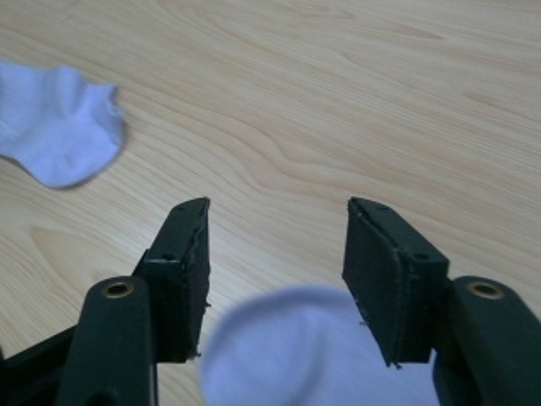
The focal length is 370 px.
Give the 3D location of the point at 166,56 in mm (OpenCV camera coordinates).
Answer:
(-85, -120, 295)

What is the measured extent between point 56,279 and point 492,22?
13.69 inches

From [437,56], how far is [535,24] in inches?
3.20

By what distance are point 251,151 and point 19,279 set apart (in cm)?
14.9

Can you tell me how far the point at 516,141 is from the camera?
8.71 inches

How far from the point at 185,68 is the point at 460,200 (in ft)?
0.704

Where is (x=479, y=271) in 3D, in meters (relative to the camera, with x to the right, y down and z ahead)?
(0.098, 0.032, 0.178)

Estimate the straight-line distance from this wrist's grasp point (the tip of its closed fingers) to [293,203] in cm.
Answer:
9.4

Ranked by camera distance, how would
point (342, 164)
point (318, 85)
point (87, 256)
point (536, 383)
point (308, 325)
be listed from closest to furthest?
point (536, 383) < point (308, 325) < point (87, 256) < point (342, 164) < point (318, 85)

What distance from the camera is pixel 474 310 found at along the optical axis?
0.062 metres

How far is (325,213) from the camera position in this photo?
0.201 m

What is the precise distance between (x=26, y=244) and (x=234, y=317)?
132 mm

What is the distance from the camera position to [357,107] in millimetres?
246

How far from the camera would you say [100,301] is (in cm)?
6.3

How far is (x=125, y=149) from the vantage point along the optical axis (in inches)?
9.42

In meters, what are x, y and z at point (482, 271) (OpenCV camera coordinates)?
(0.099, 0.032, 0.178)

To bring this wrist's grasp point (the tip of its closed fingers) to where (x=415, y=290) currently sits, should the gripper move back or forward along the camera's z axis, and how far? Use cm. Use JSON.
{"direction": "back", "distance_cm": 4.2}

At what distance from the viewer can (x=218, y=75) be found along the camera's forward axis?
27.7 cm

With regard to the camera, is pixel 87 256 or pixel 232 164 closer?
pixel 87 256

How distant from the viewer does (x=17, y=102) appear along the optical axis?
26.8cm

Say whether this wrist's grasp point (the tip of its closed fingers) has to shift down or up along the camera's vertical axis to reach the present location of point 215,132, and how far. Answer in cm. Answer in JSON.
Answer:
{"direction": "up", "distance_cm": 5.3}

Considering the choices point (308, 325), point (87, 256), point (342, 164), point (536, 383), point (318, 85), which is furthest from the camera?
point (318, 85)

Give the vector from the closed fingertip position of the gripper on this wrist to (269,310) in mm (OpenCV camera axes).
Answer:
(-2, 42, 52)

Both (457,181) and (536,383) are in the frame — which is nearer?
(536,383)

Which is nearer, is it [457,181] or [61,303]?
[61,303]

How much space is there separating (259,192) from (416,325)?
5.79 inches

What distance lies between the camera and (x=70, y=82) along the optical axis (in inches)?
10.15
